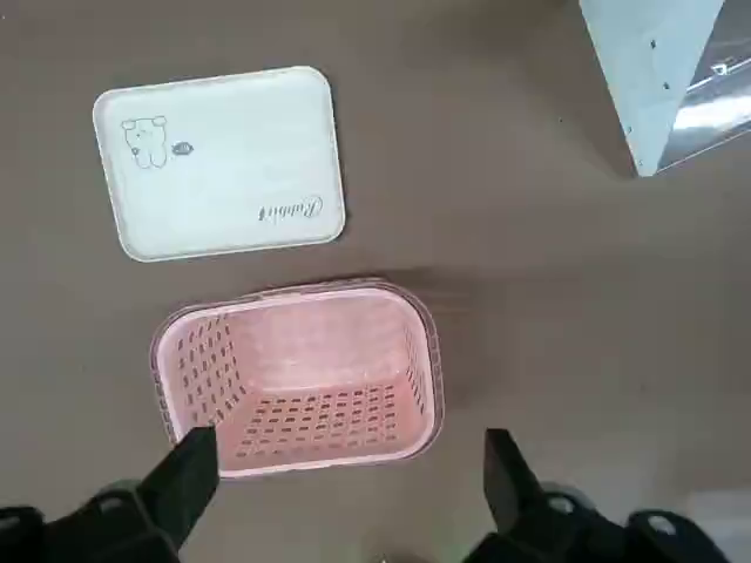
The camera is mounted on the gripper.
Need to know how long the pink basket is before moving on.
0.298m
